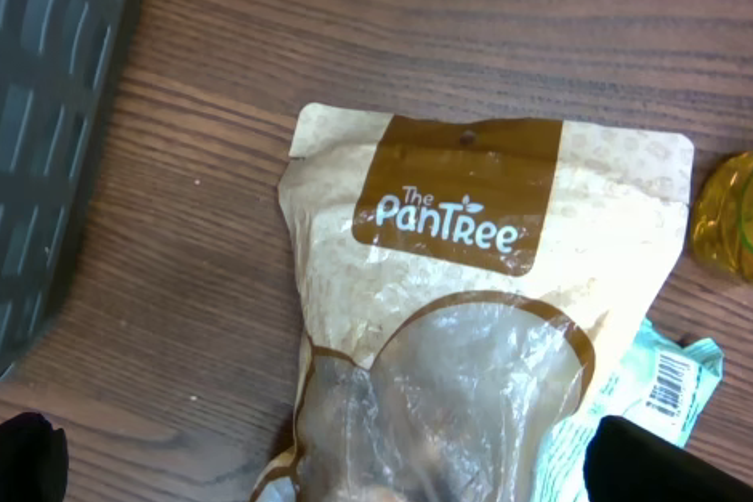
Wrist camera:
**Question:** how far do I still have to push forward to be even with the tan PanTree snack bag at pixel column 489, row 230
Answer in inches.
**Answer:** 4.3

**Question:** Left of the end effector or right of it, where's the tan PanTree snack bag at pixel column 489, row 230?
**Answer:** right

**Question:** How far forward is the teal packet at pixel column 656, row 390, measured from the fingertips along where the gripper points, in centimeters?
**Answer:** 9.9

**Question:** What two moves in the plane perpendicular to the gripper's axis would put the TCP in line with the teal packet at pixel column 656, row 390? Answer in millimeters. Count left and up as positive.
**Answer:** -145, -70

